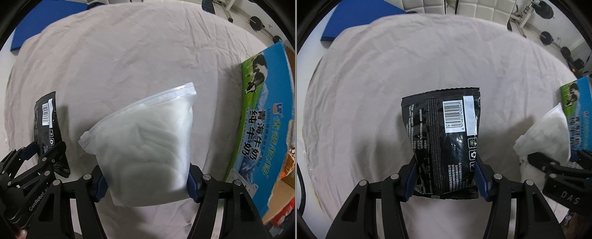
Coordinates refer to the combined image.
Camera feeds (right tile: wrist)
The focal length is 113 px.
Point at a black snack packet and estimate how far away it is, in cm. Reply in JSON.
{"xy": [444, 132], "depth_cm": 9.2}
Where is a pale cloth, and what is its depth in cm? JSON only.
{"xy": [389, 73], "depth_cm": 19.5}
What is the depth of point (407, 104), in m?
0.100
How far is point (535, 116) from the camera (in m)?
0.196
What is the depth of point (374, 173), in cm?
18.1
